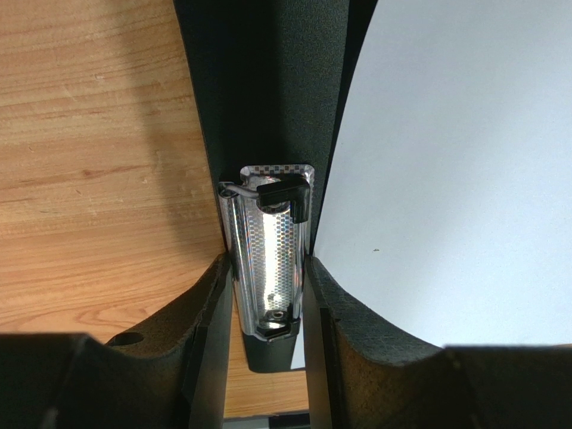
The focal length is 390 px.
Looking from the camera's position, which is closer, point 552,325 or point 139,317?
point 139,317

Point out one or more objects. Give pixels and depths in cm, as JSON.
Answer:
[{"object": "sheet", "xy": [493, 161], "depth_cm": 13.0}]

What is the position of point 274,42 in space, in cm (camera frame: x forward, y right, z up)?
(8.9, -0.3, 3.9)

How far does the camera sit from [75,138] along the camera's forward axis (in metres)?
0.106

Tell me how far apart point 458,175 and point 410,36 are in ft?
0.180

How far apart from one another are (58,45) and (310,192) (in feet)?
0.251

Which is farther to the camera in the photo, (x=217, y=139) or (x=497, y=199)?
(x=497, y=199)

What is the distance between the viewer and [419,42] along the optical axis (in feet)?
0.321

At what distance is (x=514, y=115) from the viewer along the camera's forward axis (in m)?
0.117

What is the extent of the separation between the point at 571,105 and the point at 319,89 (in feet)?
0.253

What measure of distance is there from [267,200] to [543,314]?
0.178 meters

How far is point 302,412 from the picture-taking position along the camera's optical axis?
30.6cm

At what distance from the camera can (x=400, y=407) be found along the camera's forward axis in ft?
0.148

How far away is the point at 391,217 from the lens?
0.144 meters

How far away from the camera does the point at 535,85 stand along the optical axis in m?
0.110

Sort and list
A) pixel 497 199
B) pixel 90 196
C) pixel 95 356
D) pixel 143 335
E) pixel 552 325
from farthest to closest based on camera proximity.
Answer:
pixel 552 325 → pixel 497 199 → pixel 90 196 → pixel 143 335 → pixel 95 356

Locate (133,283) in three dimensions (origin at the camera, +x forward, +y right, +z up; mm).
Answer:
(158, -64, -29)

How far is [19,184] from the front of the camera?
115 mm
